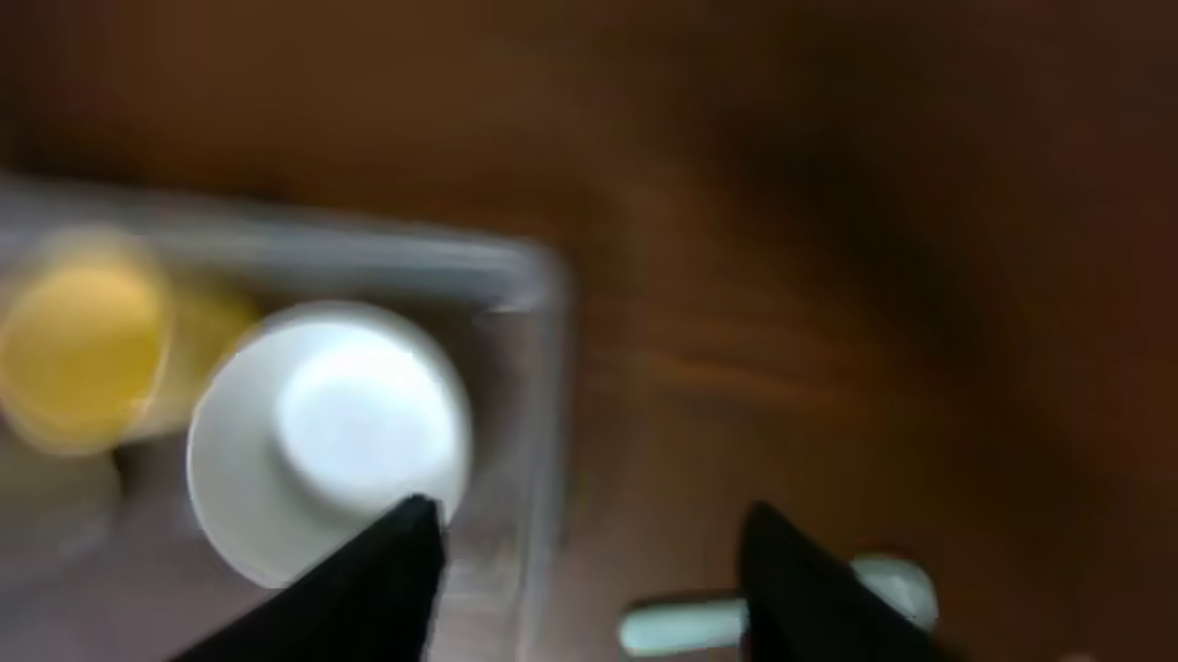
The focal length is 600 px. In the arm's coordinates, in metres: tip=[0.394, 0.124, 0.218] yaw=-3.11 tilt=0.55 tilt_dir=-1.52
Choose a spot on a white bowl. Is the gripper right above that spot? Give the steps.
White bowl: pixel (328, 433)
Spot straight below the gripper: (590, 446)
Error right in the image ≈ -0.132 m
Error up in the image ≈ 0.007 m
Image right, in the arm's axes = (cos(yaw), sin(yaw)) = (cos(-3.11), sin(-3.11)) = (-1.000, -0.032)
Image up, in the arm's axes = (-sin(yaw), cos(yaw)) = (0.032, -1.000)
Move = error right * image right + error up * image up = -0.132 * (-1.000, -0.032) + 0.007 * (0.032, -1.000) = (0.132, -0.003) m
Target = tip + move = (0.394, 0.124) + (0.132, -0.003) = (0.526, 0.121) m
Distance to move = sqrt(0.132^2 + (-0.003)^2) = 0.132 m
Lined up (within 0.02 m)? 0.132 >= 0.02, so no
